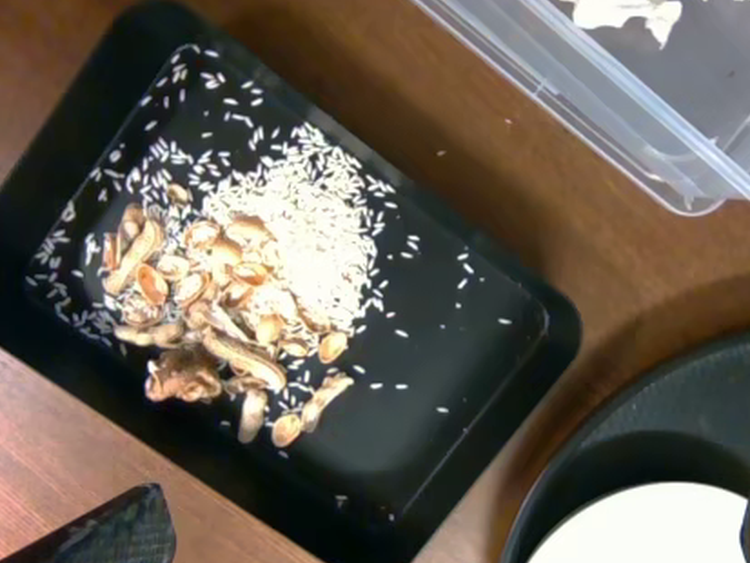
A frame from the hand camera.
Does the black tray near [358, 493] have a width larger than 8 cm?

yes

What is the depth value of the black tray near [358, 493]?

The black tray near [358, 493] sits about 34.6 cm away.

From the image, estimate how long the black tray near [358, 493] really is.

Around 27.4 cm, longest side.

